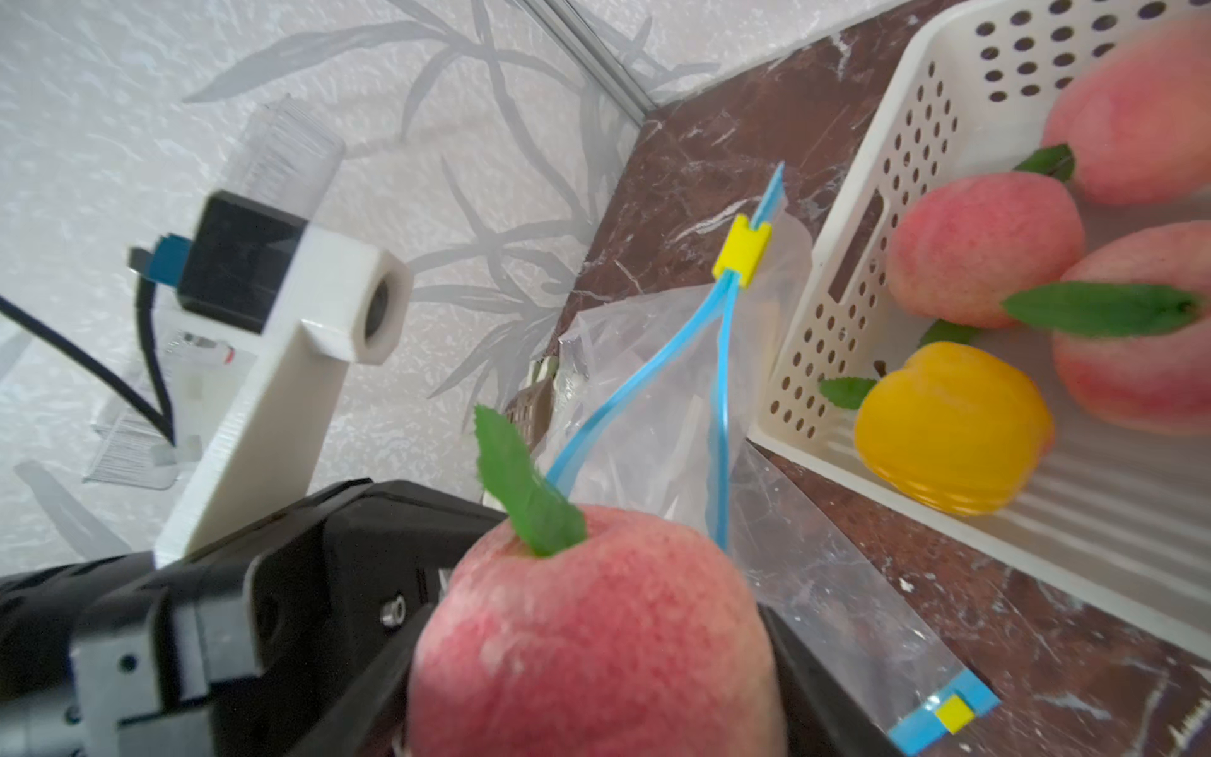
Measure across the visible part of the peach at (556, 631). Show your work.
Real size ≈ 5.8 cm
Endpoints: (423, 631), (765, 631)
Size in pixels = 765 − 423 = 342 px
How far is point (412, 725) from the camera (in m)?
0.066
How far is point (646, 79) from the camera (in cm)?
62.2
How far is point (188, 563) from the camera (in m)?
0.091
